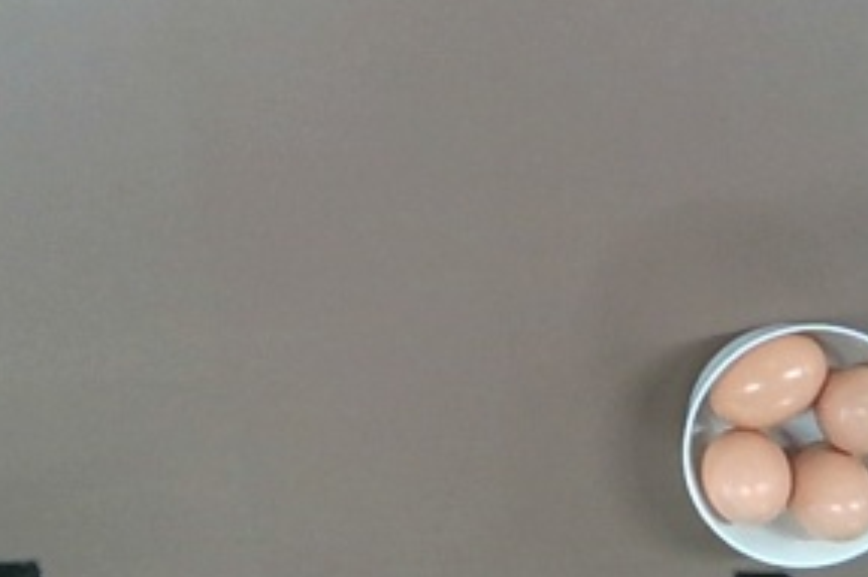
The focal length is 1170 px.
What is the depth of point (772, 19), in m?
0.559
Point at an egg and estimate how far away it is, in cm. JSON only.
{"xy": [775, 379], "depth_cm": 54.4}
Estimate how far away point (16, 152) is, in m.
0.562
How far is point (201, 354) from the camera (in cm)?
57.7
